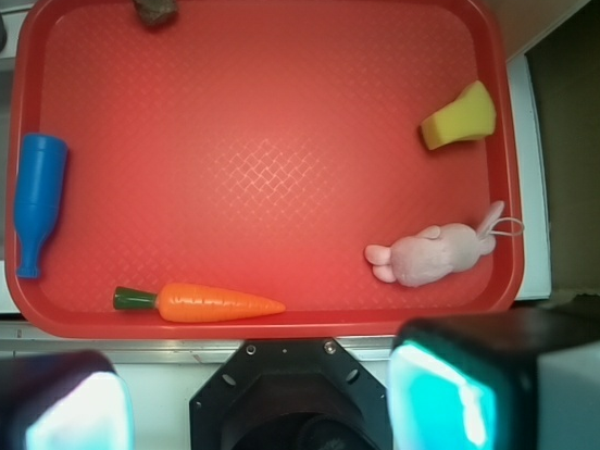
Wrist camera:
With respect to the blue bottle, the red tray at (260,23) is positioned to the right in the frame.
As the camera sees it, getting the red tray at (260,23) to the pink bunny at (433,254) takes a move of 4.9 inches right, 7.6 inches down and 1.7 inches back.
The way the blue bottle must go, vertically in the frame, to land at the yellow sponge is up.
Vertical direction in the photo, the blue bottle to the carrot: down.
